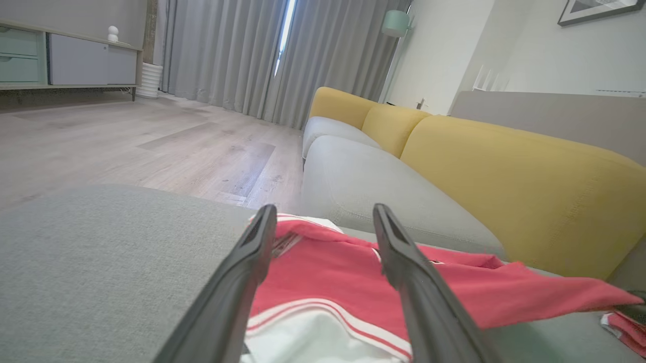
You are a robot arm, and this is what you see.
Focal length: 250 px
[INFO] which nearer the garment at (x=328, y=267) or the point at (x=273, y=134): the garment at (x=328, y=267)
[INFO] shallower of the point at (x=592, y=301) and the point at (x=260, y=228): the point at (x=260, y=228)
[INFO] more remote of the point at (x=76, y=239) and the point at (x=413, y=78): the point at (x=413, y=78)
[INFO] straight-line distance the garment at (x=328, y=267) to the point at (x=76, y=239): 262 millimetres
[INFO] the point at (x=533, y=213) ↔ the point at (x=592, y=301) distance: 594 millimetres
[INFO] the point at (x=131, y=107) observed depth: 2125 millimetres
[INFO] distance from camera to the point at (x=533, y=213): 700 millimetres
